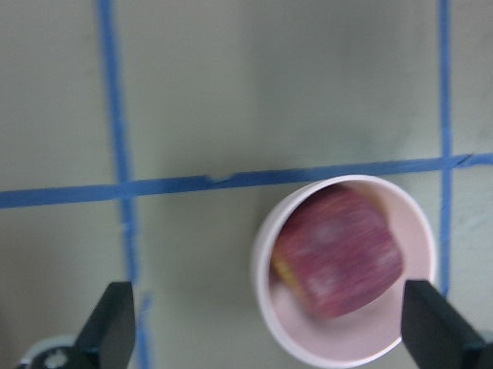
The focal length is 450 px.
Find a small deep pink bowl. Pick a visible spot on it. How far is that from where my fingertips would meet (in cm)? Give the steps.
Where the fingertips would meet: pixel (266, 298), depth ≈ 15.9 cm
Small deep pink bowl: pixel (351, 339), depth ≈ 28.9 cm
Ahead = object depth - fingertip depth = 28.9 - 15.9 = 13.0 cm
Right of the fingertips ≈ 6.4 cm
Down from the fingertips ≈ 5.9 cm
Total distance = √(ahead² + right² + down²) = √(13.0² + 6.4² + 5.9²) = 15.6 cm
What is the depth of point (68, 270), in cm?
27.8
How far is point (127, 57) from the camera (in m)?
0.274
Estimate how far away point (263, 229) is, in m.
0.295
